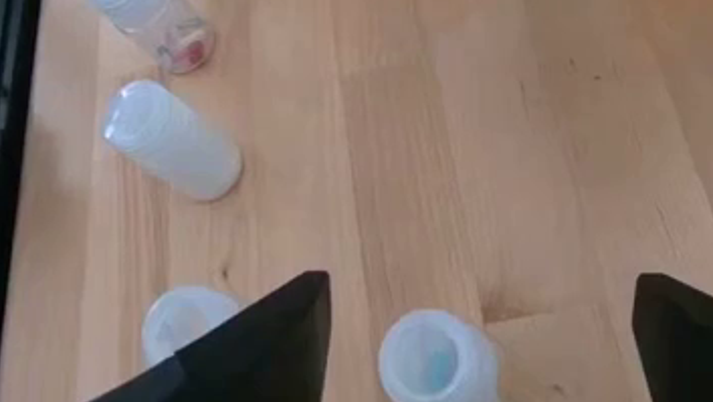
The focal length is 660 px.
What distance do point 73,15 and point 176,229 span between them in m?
0.173

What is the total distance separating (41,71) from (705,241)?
0.368 metres

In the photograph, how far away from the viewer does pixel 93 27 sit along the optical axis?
39.9cm

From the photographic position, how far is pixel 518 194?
10.54 inches

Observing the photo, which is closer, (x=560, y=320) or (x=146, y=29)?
(x=560, y=320)

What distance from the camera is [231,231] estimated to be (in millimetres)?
313

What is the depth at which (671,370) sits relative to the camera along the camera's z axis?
0.296 feet

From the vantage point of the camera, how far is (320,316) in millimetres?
94

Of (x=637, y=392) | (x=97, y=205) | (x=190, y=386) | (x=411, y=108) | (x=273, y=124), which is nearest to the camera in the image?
(x=190, y=386)

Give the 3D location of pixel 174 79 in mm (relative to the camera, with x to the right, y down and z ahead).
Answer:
(-95, -65, 359)

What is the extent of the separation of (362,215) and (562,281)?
9.1cm

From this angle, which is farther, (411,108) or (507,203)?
(411,108)

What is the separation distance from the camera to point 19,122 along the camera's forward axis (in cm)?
39.6

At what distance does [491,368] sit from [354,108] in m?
0.147

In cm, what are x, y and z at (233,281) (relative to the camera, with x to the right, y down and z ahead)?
(-5.4, 3.6, 30.3)

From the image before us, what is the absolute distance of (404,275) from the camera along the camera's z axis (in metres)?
0.274

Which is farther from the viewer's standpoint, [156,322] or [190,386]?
[156,322]

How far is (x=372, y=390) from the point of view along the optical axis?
0.262 m

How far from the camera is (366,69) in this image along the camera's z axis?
31.7 cm

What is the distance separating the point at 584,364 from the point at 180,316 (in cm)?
14.6

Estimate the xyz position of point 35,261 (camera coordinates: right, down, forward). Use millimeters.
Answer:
(-161, 30, 352)

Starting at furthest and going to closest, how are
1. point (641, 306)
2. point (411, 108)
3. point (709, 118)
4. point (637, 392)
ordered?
point (411, 108)
point (709, 118)
point (637, 392)
point (641, 306)

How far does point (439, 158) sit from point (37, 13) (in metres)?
0.295
